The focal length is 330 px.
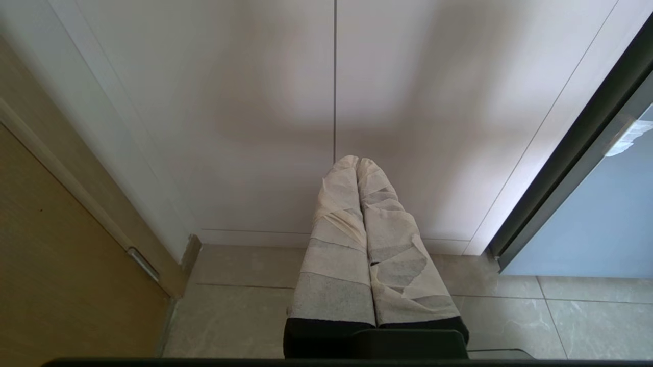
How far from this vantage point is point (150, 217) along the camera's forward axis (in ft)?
2.814

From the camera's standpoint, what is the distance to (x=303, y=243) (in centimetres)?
116.0

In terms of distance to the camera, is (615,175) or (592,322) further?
(592,322)

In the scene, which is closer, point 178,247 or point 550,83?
point 550,83

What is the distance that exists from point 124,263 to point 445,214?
2.814ft

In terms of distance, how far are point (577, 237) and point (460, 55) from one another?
65.1 centimetres

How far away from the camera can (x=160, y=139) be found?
0.786 meters

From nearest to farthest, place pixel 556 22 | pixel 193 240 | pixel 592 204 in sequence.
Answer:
pixel 556 22 → pixel 592 204 → pixel 193 240

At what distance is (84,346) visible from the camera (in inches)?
25.59

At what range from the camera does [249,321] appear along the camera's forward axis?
102.8 cm

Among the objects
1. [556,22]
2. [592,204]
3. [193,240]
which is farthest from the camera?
[193,240]

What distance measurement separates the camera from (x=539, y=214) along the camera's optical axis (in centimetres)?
87.5

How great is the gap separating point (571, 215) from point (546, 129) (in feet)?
0.833

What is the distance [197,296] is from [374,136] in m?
0.767

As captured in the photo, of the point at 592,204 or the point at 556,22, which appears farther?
the point at 592,204

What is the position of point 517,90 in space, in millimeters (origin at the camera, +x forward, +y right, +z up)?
(658, 379, 197)

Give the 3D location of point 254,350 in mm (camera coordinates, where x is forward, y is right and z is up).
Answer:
(972, -214, -477)

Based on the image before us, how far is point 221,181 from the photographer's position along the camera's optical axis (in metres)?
0.907

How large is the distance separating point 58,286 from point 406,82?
744 millimetres

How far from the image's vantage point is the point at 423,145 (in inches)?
30.64

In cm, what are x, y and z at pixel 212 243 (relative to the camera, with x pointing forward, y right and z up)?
(118.8, -41.0, -19.5)

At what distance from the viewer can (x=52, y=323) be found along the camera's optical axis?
0.574 m

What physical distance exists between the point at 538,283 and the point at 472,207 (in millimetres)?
424
